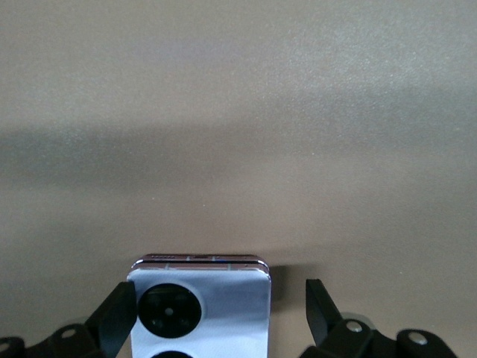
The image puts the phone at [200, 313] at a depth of six inches.
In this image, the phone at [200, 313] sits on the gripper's left.
